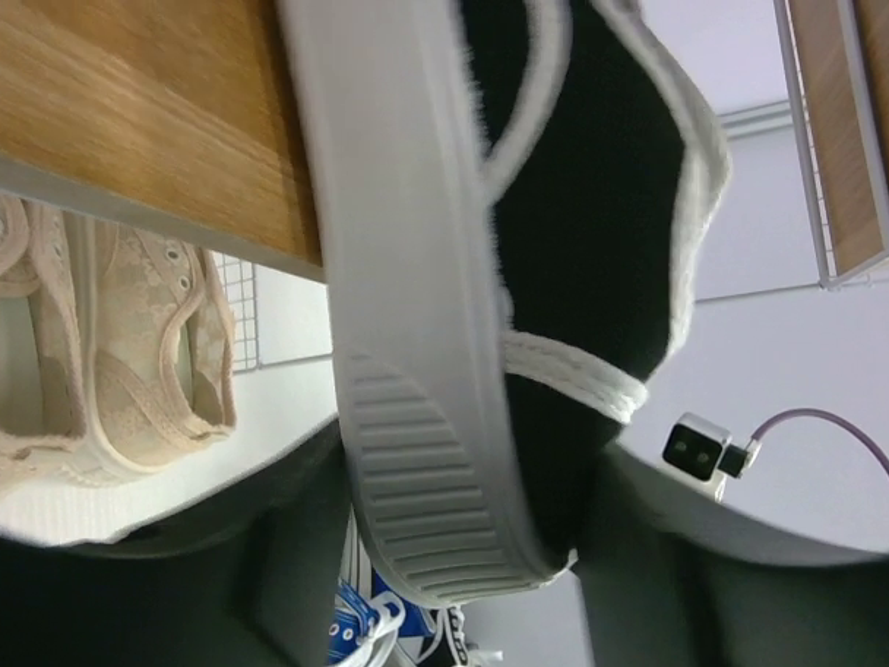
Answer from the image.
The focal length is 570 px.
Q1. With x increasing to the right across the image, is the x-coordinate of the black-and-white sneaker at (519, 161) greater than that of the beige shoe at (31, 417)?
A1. yes

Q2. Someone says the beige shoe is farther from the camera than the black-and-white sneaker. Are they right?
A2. yes

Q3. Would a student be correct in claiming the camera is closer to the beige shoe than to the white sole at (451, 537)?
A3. no

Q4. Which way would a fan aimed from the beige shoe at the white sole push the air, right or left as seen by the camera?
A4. right

